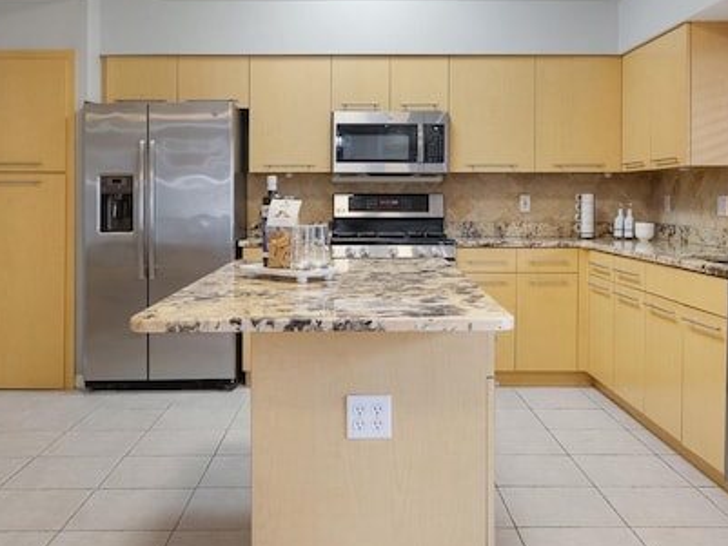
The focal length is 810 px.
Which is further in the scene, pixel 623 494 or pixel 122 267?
pixel 122 267

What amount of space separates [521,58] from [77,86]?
2.72 meters

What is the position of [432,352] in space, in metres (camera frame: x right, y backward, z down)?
(0.16, -1.92, 0.19)

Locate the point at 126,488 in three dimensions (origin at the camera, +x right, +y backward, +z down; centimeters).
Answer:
(-92, -312, 83)

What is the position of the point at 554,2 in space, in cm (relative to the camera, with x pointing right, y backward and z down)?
(118, -503, -167)

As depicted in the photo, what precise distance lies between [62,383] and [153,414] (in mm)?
911

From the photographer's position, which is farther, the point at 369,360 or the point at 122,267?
the point at 122,267

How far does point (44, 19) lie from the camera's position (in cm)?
476

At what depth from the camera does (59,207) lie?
480 cm

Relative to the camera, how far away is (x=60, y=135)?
4774 mm

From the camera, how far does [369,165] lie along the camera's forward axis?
506cm

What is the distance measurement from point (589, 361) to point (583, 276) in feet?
1.67

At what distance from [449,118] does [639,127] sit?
1138 millimetres

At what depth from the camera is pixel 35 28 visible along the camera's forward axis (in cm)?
476

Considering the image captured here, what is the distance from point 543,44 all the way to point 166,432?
10.6 ft

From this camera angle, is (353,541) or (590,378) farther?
(590,378)

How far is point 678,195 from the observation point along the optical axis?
5022mm

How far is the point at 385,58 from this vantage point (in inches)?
202

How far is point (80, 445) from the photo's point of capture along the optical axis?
3693mm

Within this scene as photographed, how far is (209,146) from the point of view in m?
4.71

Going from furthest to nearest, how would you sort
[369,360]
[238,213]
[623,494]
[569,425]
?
[238,213]
[569,425]
[623,494]
[369,360]

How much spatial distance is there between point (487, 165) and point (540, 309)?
0.97 meters

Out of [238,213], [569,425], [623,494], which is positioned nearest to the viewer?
[623,494]
